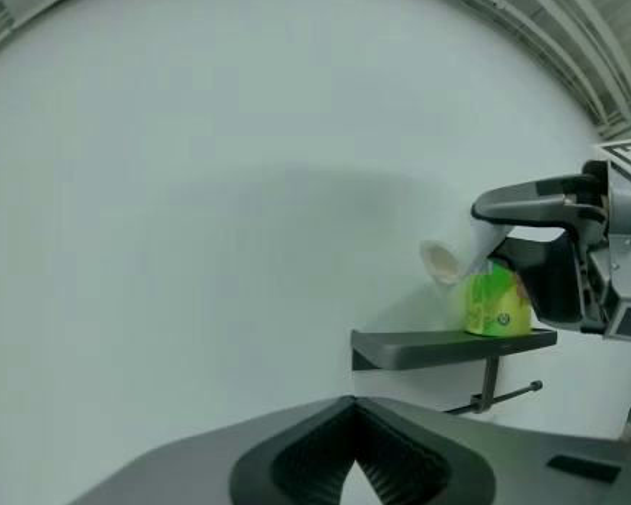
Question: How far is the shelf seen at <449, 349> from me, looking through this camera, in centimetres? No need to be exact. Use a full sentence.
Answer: The range from the camera to the shelf seen at <449, 349> is 15 cm.

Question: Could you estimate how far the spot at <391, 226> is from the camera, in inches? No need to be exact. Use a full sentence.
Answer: Looking through the camera, the spot at <391, 226> is about 11 in away.

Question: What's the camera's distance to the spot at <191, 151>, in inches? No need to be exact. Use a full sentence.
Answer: The camera sees the spot at <191, 151> at a depth of 11 in.

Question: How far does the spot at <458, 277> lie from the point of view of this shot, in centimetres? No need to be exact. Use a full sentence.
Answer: Seen from the camera, the spot at <458, 277> lies at a depth of 17 cm.

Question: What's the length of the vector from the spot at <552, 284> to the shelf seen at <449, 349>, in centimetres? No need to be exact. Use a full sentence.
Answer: The actual distance between the spot at <552, 284> and the shelf seen at <449, 349> is close to 12 cm.

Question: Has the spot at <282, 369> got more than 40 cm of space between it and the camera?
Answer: No

